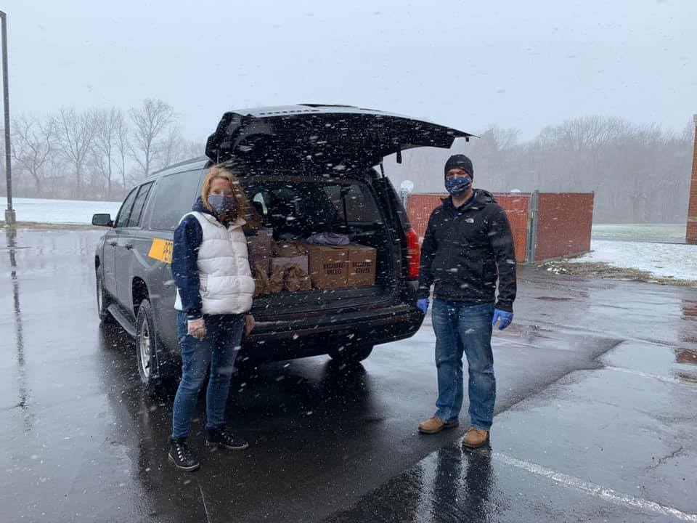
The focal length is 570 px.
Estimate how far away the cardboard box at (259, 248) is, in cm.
423.4
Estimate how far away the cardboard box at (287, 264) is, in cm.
430.5
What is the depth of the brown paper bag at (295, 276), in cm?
427.3
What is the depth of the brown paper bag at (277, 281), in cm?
419.1
